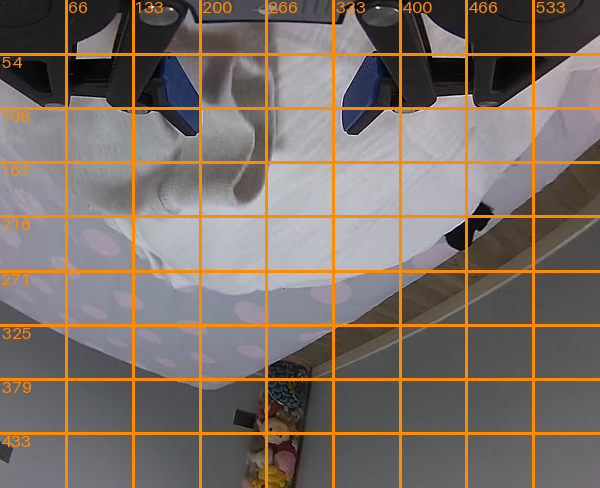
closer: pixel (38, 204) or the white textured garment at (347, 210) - The white textured garment at (347, 210).
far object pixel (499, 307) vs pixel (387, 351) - Pixel (387, 351).
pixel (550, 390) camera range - 0.92 m.
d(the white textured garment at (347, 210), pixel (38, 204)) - 0.53 m.
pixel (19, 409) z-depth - 1.29 m.
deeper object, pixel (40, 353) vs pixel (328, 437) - Pixel (328, 437).
